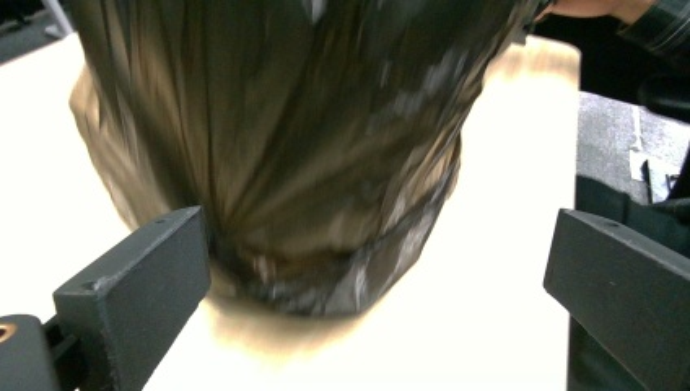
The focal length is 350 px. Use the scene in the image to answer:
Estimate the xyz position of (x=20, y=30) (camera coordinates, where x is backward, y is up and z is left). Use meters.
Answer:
(-1.847, 0.869, 1.704)

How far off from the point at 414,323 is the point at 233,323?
114mm

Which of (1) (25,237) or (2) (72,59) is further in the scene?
(2) (72,59)

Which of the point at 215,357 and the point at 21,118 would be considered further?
the point at 21,118

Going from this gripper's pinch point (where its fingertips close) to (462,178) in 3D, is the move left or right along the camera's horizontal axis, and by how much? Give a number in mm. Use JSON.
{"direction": "right", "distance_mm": 95}

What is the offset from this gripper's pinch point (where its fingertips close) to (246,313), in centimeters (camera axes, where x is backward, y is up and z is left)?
(-11.0, -6.7, 7.2)

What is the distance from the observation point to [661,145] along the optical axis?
1.391m

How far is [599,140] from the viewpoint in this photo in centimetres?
139.2

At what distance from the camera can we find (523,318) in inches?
9.18

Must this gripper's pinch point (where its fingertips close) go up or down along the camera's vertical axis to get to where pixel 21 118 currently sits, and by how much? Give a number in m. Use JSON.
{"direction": "up", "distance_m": 0.083}

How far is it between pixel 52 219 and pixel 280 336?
0.198 meters

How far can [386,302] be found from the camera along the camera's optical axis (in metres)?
0.235

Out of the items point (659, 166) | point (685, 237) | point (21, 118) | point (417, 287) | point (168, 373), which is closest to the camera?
point (168, 373)

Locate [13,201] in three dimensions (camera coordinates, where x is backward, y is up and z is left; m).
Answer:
(-0.272, -0.004, 0.257)

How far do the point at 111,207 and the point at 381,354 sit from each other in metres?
0.229

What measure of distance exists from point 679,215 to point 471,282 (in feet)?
1.179

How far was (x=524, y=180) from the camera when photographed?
0.315 metres

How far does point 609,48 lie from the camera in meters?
1.169

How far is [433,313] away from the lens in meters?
0.231

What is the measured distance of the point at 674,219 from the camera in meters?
0.416

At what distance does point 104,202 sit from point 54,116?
0.144 m

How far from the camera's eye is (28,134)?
0.324 meters

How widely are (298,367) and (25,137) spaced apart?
328mm

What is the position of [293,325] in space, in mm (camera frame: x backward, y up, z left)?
(-221, -81, 32)

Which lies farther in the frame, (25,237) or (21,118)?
(21,118)

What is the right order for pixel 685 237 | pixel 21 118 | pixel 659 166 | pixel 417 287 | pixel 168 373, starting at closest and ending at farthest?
pixel 168 373
pixel 417 287
pixel 21 118
pixel 685 237
pixel 659 166

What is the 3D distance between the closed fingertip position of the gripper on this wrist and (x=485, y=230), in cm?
19.3
